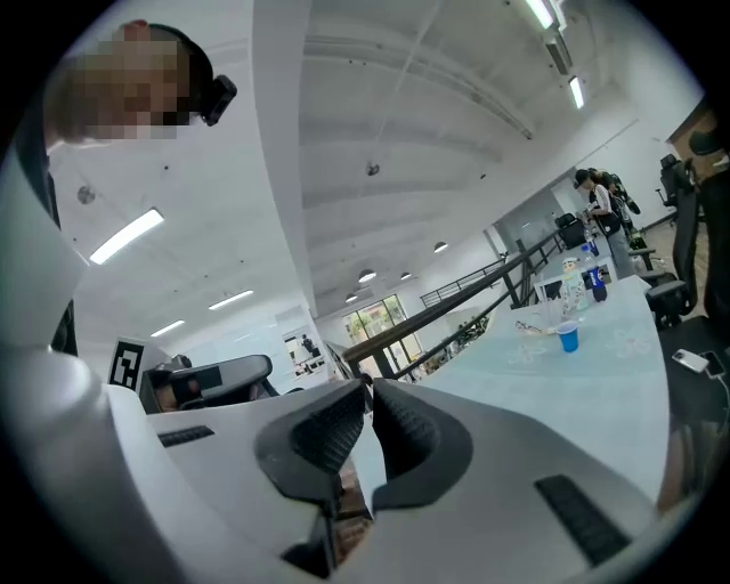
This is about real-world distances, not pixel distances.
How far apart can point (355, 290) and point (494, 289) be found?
5.423m

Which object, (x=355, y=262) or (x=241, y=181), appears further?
(x=355, y=262)

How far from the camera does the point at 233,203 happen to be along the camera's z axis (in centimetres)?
229.8

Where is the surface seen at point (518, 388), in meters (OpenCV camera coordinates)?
(0.441, 0.289, 0.375)

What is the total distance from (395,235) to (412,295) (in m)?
3.264

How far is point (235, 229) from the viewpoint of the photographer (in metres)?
2.814

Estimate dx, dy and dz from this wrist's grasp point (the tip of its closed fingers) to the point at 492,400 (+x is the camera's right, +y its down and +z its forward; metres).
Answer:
(0.370, 0.273, 0.290)

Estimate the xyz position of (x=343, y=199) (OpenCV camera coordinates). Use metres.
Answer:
(-0.588, -2.076, 3.561)

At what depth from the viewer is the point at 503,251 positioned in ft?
15.583

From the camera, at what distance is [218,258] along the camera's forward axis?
3.185m

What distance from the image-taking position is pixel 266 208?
108.76 inches

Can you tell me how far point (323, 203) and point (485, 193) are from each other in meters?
4.983

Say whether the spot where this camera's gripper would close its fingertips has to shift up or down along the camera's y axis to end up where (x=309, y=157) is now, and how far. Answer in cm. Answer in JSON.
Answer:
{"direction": "up", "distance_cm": 221.6}

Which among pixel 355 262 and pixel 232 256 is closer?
pixel 232 256

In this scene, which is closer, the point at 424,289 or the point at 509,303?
the point at 509,303

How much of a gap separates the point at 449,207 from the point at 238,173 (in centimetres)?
620.9

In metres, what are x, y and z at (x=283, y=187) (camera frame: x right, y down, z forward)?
(-0.639, -0.767, 1.077)

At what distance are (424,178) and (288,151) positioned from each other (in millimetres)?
4088

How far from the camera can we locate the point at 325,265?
17.997 feet

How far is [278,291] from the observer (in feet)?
18.466

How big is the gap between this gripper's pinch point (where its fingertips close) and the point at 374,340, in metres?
0.826

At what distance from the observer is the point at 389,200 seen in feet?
13.627

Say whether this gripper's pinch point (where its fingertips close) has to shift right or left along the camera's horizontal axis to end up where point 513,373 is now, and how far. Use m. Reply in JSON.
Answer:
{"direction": "right", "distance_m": 0.491}

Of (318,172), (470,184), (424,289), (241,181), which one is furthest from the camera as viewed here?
(424,289)

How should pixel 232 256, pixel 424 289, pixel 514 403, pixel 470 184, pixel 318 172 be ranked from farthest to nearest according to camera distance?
1. pixel 424 289
2. pixel 470 184
3. pixel 232 256
4. pixel 318 172
5. pixel 514 403

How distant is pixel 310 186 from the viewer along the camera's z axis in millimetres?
2854

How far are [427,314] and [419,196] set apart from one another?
457.6cm
